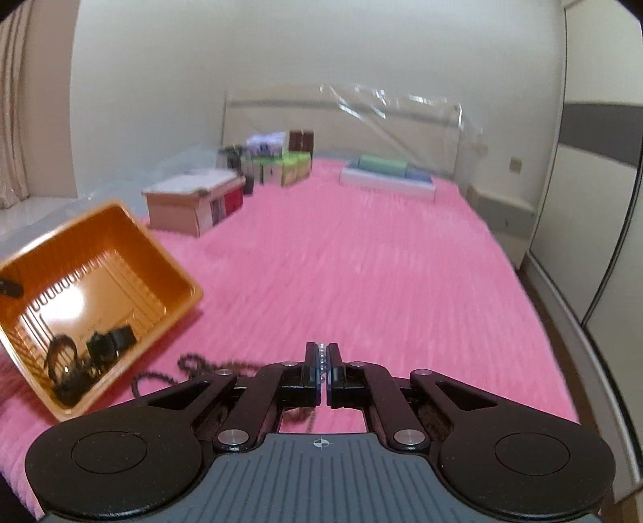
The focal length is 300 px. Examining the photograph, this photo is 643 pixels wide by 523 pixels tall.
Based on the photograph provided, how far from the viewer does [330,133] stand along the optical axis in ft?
5.88

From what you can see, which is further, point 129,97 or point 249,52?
point 249,52

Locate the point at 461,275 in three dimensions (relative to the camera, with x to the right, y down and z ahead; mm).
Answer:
(285, -2, 558)

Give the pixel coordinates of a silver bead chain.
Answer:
[321,355]

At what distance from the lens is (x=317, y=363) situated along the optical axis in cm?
10.3

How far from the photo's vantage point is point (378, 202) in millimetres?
926

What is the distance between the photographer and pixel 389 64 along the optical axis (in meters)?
1.53

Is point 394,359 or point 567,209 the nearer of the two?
point 394,359

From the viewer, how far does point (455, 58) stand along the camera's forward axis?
1.40 m

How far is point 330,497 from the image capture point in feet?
0.13

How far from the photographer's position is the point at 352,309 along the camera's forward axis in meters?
0.45

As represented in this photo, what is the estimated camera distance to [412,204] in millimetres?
944

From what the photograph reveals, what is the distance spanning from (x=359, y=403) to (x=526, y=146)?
2.20 metres

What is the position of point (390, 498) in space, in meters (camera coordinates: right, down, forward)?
(0.012, 0.037, 0.039)

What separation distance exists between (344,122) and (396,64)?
546 millimetres

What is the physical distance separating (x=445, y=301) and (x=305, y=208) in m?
0.48

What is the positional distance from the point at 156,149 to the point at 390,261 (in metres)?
1.44

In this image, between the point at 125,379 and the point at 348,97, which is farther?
the point at 348,97
